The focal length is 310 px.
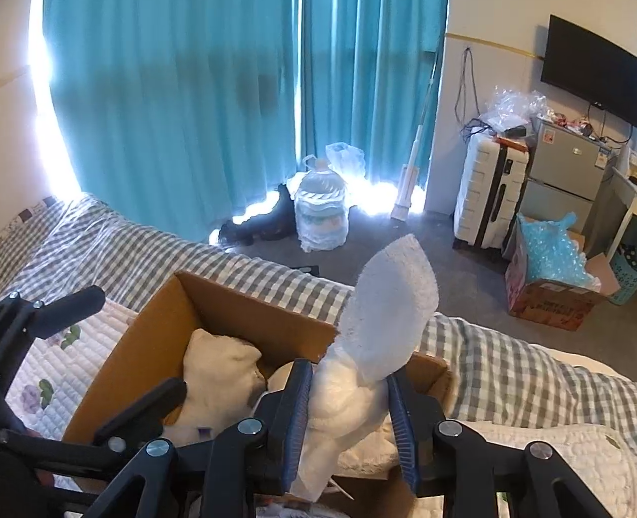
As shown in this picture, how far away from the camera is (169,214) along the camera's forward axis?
1.274 meters

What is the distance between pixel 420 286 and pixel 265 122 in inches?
71.05

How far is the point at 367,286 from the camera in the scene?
0.353 feet

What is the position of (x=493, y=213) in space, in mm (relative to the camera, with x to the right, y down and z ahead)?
(852, -242, 1339)

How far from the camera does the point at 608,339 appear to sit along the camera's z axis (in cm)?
98.1

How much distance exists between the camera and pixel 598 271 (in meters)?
0.955

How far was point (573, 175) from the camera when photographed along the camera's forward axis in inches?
41.23

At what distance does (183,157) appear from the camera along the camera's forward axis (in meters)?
1.241

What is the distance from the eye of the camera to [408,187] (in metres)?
1.814

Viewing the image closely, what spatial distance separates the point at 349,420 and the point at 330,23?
2.084 m

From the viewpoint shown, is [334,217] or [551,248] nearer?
[551,248]

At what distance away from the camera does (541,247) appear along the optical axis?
3.314 ft

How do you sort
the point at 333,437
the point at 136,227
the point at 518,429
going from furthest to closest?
the point at 136,227, the point at 518,429, the point at 333,437

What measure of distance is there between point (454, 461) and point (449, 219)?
6.373 ft

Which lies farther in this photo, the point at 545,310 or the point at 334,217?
the point at 334,217

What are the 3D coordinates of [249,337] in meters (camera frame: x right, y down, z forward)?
(-0.057, 0.063, 0.241)

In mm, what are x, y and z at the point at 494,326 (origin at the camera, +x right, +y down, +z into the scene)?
(751, 280, 1146)

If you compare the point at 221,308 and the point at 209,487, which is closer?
the point at 209,487

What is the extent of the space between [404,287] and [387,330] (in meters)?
0.015

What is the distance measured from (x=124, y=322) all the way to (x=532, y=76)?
1.912m

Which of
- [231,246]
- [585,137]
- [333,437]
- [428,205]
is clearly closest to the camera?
[333,437]

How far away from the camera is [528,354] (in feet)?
0.920
